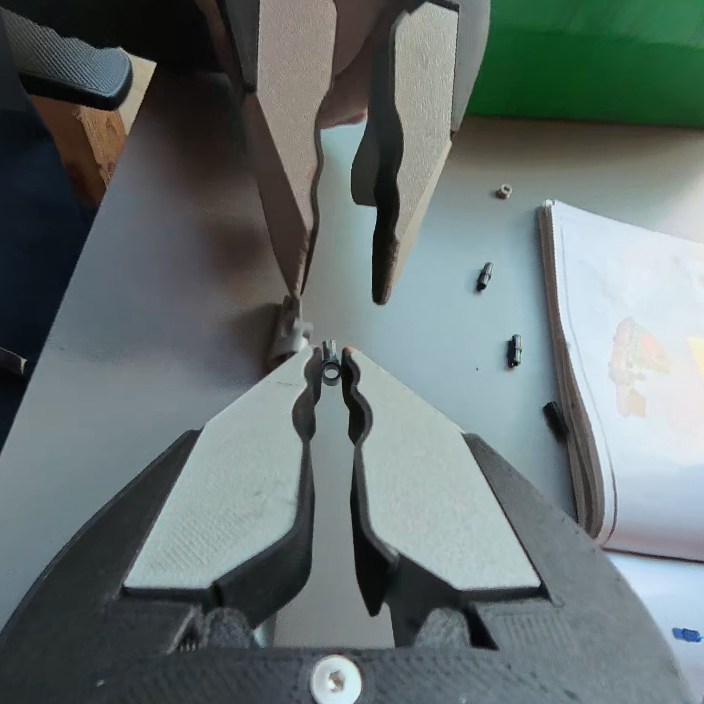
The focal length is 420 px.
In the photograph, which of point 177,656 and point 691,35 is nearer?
point 177,656

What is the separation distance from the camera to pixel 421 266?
23.3cm

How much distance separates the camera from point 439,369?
0.204 metres

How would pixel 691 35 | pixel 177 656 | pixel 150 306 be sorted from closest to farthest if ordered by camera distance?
1. pixel 177 656
2. pixel 150 306
3. pixel 691 35

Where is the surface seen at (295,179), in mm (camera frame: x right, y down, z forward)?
(-19, -55, 145)

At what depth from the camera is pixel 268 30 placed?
0.459 feet

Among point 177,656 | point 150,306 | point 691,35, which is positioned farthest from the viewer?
point 691,35

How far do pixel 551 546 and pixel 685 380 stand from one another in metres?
0.206

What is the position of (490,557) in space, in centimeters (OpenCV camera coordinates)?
(2.3, 3.4, 6.7)

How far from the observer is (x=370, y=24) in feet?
0.586

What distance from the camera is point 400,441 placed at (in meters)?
0.092

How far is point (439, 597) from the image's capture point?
62 mm

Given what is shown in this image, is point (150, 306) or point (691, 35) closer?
point (150, 306)

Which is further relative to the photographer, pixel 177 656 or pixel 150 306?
pixel 150 306

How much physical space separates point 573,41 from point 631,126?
0.110 metres

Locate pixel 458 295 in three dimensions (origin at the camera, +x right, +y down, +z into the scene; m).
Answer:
(0.055, -0.027, 0.229)

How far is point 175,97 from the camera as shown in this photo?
255 mm

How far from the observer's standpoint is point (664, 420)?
0.202 metres

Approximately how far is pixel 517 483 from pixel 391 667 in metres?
0.046

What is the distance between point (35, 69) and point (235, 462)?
43.9cm

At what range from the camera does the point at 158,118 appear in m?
0.244

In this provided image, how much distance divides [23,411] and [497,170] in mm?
286

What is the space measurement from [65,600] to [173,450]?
34 mm
